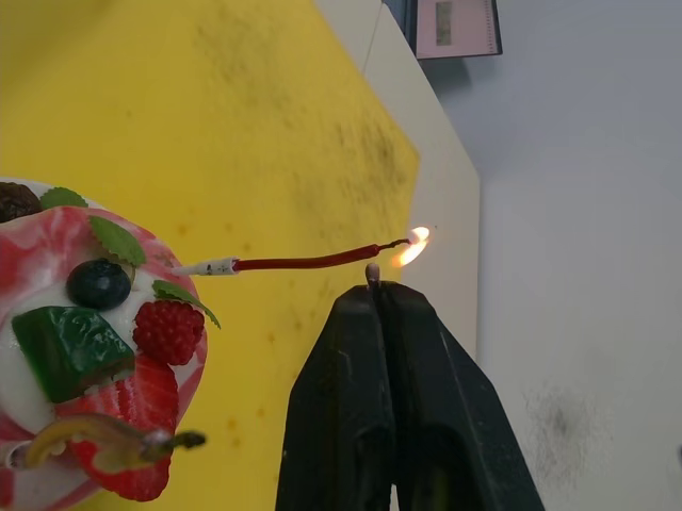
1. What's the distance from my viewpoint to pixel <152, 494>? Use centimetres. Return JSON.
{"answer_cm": 10.9}
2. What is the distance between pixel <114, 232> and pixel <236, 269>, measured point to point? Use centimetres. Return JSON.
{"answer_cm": 3.9}
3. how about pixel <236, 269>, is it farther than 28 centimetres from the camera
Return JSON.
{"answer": false}
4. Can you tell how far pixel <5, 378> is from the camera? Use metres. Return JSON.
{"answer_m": 0.097}
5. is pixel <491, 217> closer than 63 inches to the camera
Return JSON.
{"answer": true}
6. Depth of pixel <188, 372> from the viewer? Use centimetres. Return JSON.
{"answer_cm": 13.4}
